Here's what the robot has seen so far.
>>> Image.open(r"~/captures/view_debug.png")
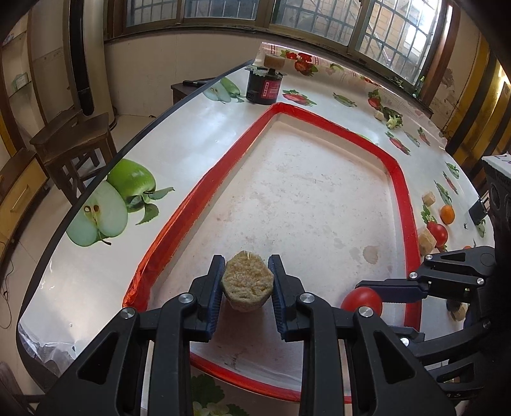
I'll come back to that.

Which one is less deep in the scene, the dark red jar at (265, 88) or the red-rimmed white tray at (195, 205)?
red-rimmed white tray
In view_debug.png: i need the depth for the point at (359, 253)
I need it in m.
0.157
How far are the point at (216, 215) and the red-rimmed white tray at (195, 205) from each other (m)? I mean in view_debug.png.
0.027
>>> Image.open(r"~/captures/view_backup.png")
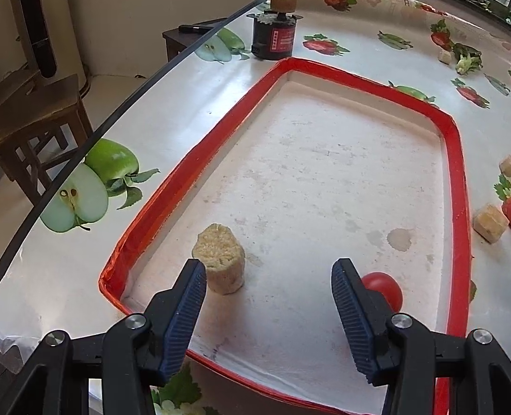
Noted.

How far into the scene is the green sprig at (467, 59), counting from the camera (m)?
0.406
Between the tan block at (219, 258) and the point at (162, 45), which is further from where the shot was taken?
point at (162, 45)
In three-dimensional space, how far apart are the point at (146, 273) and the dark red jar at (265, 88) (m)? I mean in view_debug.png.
0.315
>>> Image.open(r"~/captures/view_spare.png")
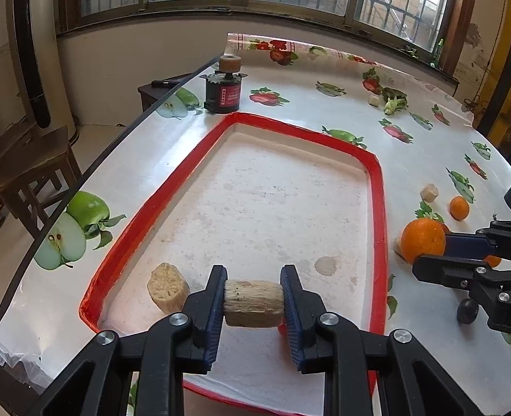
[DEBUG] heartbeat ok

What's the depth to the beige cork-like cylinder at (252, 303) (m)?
0.104
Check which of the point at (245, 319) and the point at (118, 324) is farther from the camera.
point at (118, 324)
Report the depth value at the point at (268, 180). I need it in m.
0.273
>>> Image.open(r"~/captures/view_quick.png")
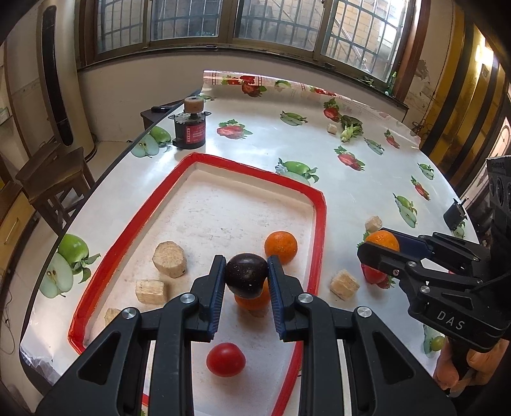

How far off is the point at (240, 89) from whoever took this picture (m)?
0.521
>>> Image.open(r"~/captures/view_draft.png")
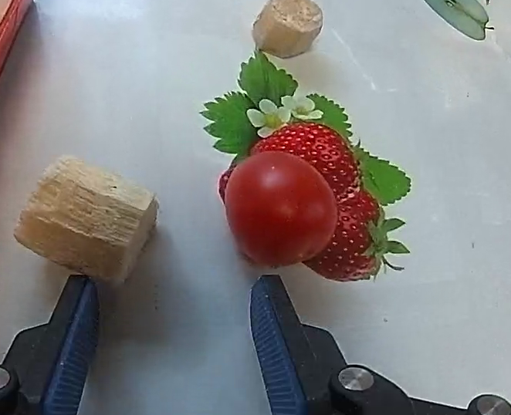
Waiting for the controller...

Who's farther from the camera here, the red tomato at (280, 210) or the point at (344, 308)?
point at (344, 308)
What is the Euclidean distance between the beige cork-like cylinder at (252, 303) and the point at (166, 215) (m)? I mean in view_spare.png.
0.147
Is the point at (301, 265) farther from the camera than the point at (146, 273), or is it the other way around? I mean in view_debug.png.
point at (301, 265)
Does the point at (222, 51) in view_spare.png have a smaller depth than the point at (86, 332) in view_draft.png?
no
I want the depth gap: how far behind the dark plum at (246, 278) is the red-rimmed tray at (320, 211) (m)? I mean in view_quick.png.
0.143
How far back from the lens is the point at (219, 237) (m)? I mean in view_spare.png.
0.215
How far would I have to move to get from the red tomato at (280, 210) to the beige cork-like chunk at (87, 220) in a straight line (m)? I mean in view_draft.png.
0.050
